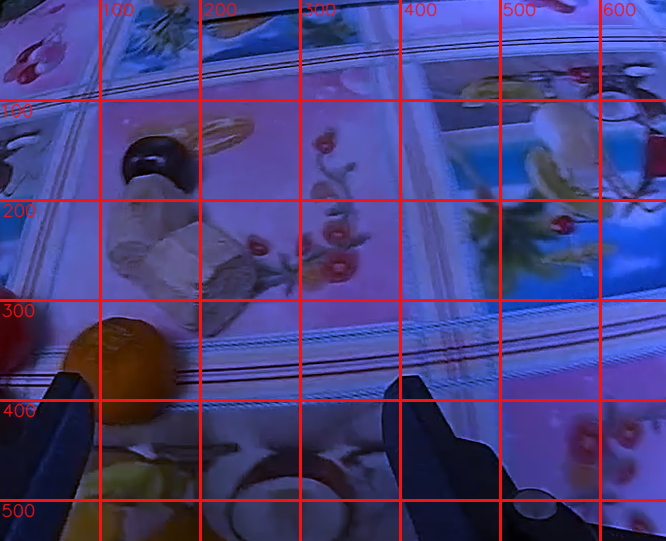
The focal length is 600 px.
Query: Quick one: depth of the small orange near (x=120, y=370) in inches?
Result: roughly 5.9 inches
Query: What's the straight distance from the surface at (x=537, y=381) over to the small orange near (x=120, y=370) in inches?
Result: roughly 4.6 inches
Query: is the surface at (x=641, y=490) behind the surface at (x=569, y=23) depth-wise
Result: no
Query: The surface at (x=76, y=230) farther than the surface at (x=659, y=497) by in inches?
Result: roughly 3.0 inches
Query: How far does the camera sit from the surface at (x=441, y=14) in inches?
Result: roughly 10.9 inches
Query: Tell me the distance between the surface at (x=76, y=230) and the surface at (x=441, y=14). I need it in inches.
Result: roughly 7.9 inches
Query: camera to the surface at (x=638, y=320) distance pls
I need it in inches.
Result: roughly 6.7 inches
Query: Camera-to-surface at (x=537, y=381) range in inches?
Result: roughly 6.4 inches
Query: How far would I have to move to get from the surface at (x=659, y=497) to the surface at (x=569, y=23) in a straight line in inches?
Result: roughly 8.8 inches
